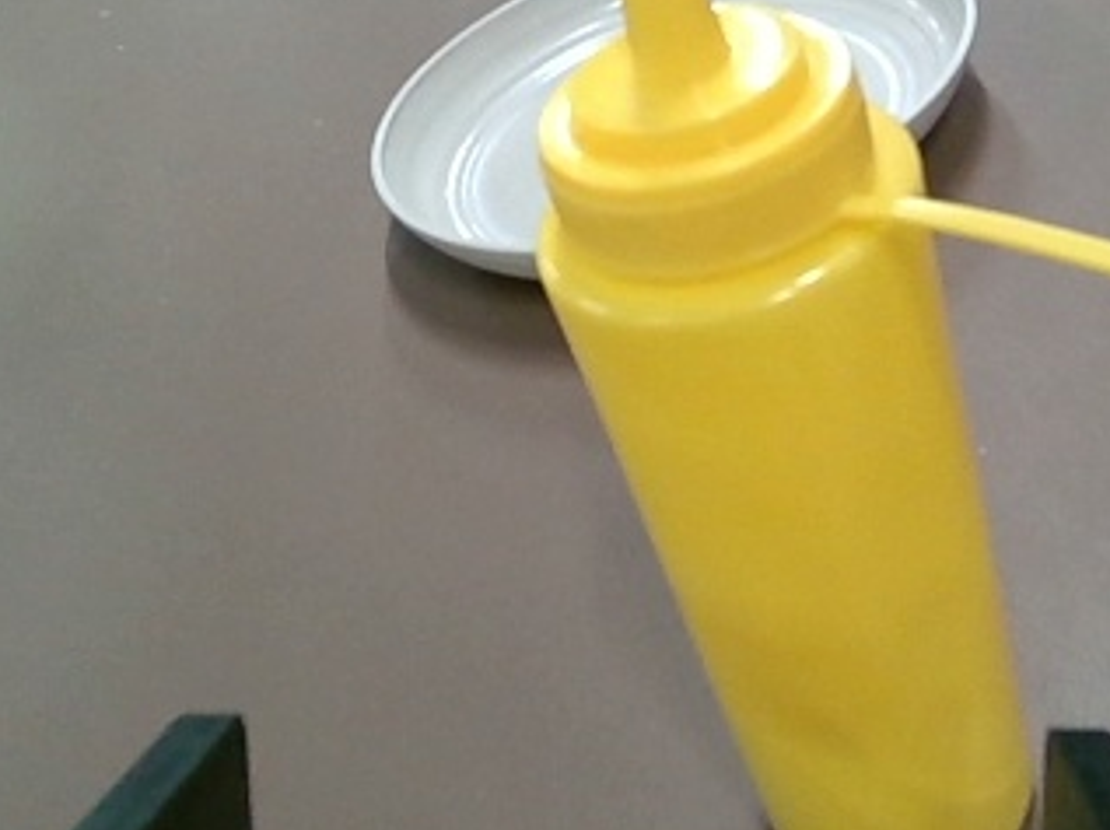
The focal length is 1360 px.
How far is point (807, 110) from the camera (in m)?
0.144
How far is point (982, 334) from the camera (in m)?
0.337
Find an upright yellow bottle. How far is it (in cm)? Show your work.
Pixel: (793, 471)
Edge pixels: (591, 395), (946, 330)
Size in the image = √((946 − 591)² + (395 − 330)²) = 361 px
Actual size ≈ 4.4 cm
Depth = focal length × actual size / size in the image = 1360 × 4.4 / 361 = 16.6 cm
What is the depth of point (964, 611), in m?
0.189
